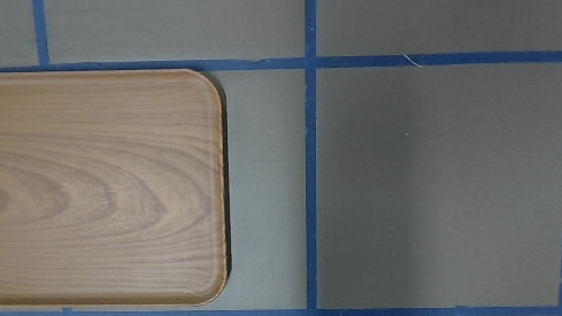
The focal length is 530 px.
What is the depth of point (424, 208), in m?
0.502
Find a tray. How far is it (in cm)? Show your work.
Position in the image: (55, 187)
Opposite edges: (56, 72), (60, 303)
Apparent size = √((60 - 56)² + (303 - 72)²) = 231 px
Actual size ≈ 22.3 cm
Distance = focal length × actual size / apparent size = 530 × 22.3 / 231 = 51.2 cm
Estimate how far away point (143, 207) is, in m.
0.508
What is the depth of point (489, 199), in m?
0.499
